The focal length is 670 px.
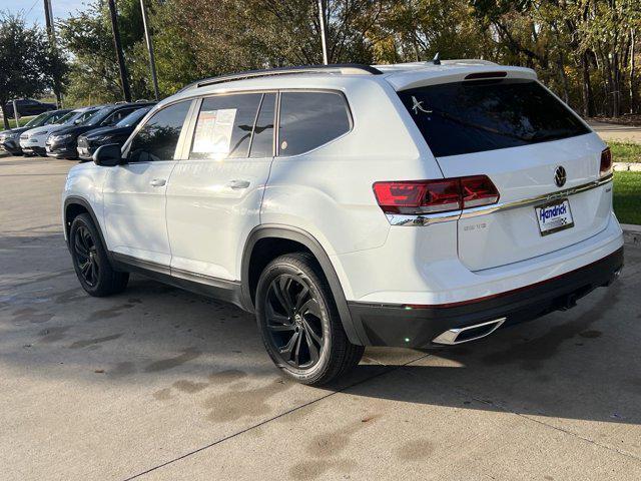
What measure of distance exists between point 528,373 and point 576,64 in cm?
2673

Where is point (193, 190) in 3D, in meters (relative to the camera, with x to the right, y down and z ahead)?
(-0.84, -0.33, 4.43)

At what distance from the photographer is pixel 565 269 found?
138 inches

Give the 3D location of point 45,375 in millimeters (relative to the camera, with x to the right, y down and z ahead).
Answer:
(-1803, 883, 4375)

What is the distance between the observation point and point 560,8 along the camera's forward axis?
61.2 ft

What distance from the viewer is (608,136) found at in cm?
1473

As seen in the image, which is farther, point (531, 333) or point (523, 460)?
point (531, 333)

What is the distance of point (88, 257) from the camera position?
6.11 metres

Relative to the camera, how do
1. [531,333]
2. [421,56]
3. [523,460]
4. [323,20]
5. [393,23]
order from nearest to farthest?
[523,460] < [531,333] < [323,20] < [393,23] < [421,56]

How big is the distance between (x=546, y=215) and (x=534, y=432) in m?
1.10

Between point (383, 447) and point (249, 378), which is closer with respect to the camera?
point (383, 447)

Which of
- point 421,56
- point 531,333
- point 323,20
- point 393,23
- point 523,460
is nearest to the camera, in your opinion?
point 523,460

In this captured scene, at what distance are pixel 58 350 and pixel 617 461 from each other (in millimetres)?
3709

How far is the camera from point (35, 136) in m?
23.1

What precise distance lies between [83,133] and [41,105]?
131ft

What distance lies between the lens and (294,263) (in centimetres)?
371

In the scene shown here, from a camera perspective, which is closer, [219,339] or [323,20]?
[219,339]

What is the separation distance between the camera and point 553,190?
3488mm

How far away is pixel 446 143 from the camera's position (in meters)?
3.26

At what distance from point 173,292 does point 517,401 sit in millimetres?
3512

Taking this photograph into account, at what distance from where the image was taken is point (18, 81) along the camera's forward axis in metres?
36.6

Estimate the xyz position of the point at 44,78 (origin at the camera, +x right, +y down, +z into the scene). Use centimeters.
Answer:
(-1570, -920, 3797)

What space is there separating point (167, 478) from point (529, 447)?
1680 mm
